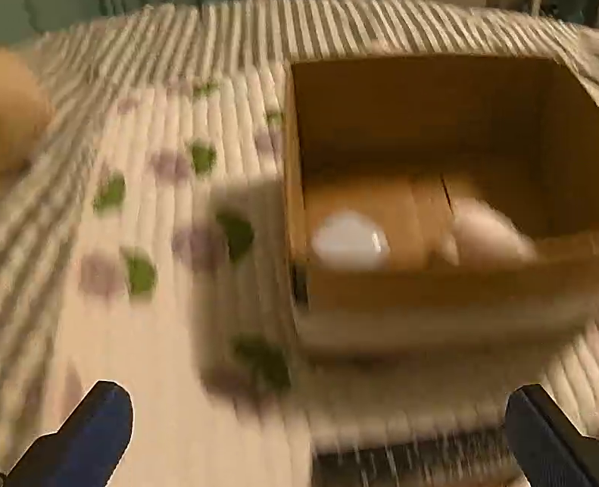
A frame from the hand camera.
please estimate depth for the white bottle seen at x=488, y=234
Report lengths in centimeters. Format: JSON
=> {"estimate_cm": 27.5}
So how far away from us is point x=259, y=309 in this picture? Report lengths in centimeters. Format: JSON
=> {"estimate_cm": 30.8}
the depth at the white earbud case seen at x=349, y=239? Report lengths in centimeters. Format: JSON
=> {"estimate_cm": 31.9}
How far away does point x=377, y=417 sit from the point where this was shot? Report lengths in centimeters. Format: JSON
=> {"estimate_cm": 25.9}
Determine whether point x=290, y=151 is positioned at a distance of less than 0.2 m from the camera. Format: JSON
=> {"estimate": false}
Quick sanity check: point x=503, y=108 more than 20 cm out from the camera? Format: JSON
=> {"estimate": true}
